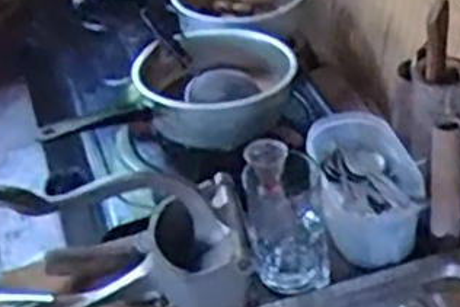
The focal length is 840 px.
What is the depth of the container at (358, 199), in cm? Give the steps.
Endpoints: (348, 111), (388, 266)
Actual size: about 16.9 cm
Size in the image = sqrt((388 - 348)^2 + (266 - 111)^2) = 160 px
Depth = focal length * actual size / size in the image = 840 * 16.9 / 160 = 88.7 cm
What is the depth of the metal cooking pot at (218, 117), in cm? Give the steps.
Endpoints: (129, 75), (296, 74)
Actual size: about 20.8 cm
Size in the image = sqrt((296 - 129)^2 + (75 - 74)^2) = 167 px
Depth = focal length * actual size / size in the image = 840 * 20.8 / 167 = 104.6 cm
